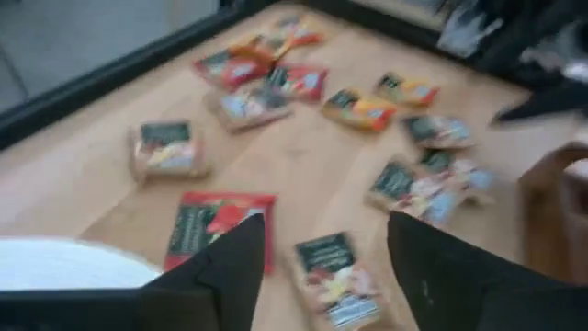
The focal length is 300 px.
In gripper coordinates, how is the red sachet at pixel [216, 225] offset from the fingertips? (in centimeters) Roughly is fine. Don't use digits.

Seven centimetres to the left / six centimetres down / ten centimetres forward.

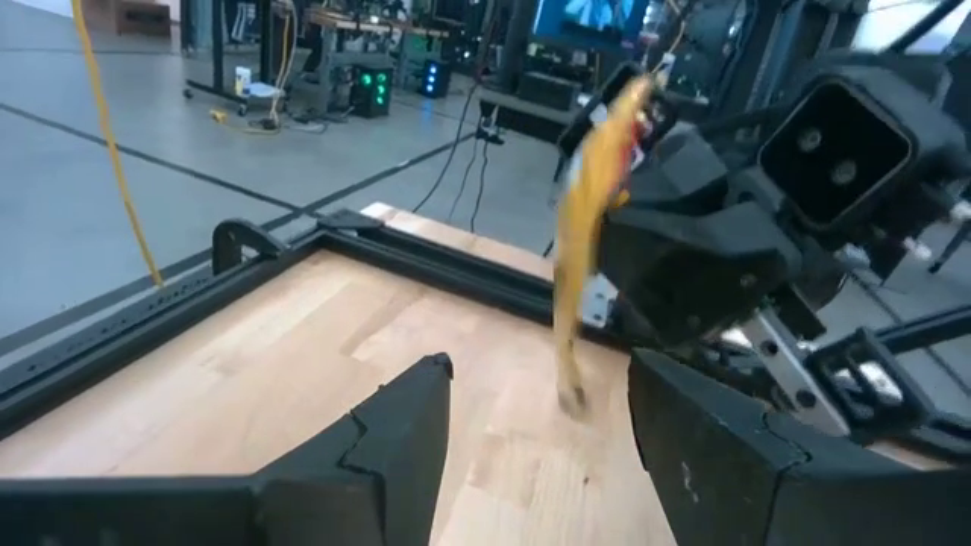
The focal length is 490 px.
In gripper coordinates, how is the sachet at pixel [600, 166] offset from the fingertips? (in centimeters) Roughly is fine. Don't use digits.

Two centimetres to the right / four centimetres up / five centimetres forward.

